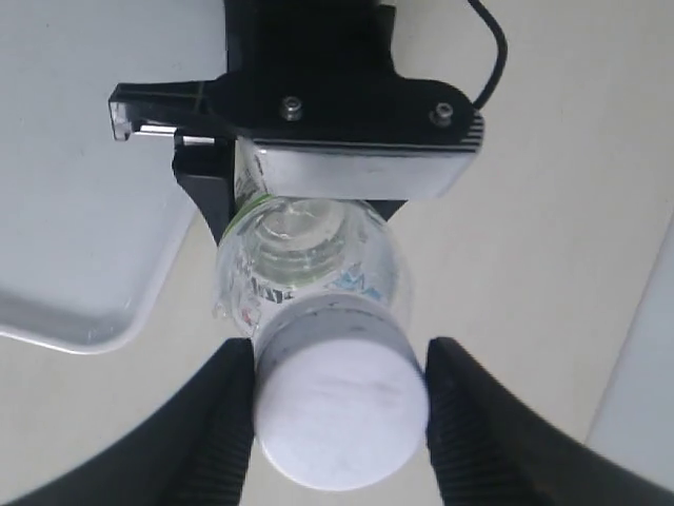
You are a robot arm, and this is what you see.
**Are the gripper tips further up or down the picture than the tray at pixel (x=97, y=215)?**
In the picture, the gripper tips appear further down.

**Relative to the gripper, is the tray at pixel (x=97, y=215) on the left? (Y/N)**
Y

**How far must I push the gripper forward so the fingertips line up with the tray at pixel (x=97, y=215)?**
About 188 mm along the axis.

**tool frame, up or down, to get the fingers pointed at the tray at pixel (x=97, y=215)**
Move the gripper down.

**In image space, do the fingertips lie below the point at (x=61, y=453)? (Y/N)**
N.

